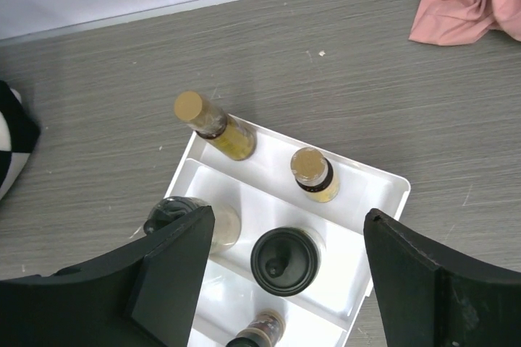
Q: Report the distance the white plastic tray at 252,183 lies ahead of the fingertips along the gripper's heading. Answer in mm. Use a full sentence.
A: Projected onto the approach axis, the distance from the fingertips to the white plastic tray at 252,183 comes to 176 millimeters.
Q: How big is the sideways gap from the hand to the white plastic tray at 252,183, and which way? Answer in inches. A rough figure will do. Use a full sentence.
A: The lateral move that lines the hand up with the white plastic tray at 252,183 is 2 inches to the left.
